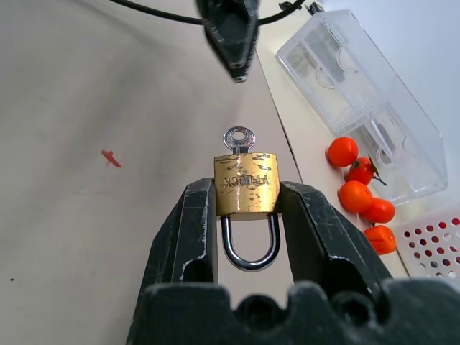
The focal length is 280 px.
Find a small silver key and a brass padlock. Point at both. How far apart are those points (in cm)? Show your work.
Small silver key: pixel (238, 136), depth ≈ 11.5 cm
Brass padlock: pixel (247, 183), depth ≈ 9.8 cm
Offset across the image ≈ 1.8 cm
Depth offset = 11.5 - 9.8 = 1.7 cm
Distance = √(offset across the image² + depth offset²) = √(1.8² + 1.7²) = 2.5 cm
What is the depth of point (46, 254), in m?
0.141
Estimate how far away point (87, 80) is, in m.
0.203
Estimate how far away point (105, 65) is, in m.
0.220
